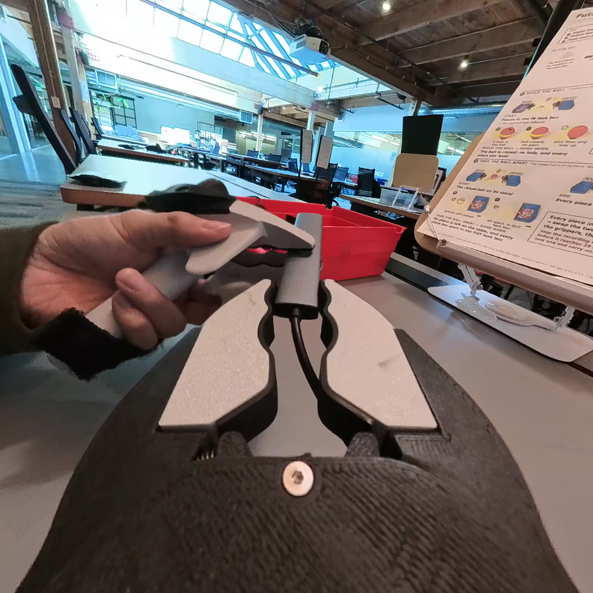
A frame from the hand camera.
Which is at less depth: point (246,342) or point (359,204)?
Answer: Point (246,342)
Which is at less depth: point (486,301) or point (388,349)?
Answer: Point (388,349)
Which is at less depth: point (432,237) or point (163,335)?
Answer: Point (163,335)
